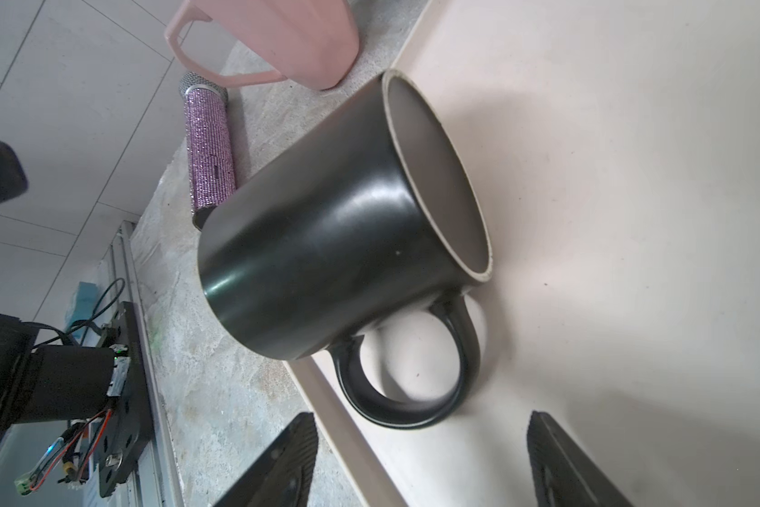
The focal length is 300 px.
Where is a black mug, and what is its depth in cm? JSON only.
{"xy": [349, 237], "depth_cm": 9.1}
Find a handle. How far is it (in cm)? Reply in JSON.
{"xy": [412, 415], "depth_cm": 12.6}
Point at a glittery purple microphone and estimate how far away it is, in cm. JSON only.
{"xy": [210, 154], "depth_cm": 29.8}
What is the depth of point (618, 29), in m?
0.138
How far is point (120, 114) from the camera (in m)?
0.460
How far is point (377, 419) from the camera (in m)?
0.126
